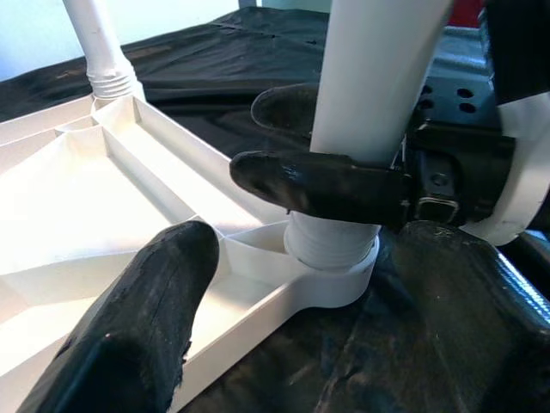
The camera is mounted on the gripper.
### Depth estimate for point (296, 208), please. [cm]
Depth: 13.9cm.

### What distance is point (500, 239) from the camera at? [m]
Estimated at 0.125m.

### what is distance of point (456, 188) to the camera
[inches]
The camera is 4.9in from point (456, 188).

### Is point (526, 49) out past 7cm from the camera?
Yes

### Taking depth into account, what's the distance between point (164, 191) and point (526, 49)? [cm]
Close to 22.3cm.

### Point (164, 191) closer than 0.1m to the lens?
No

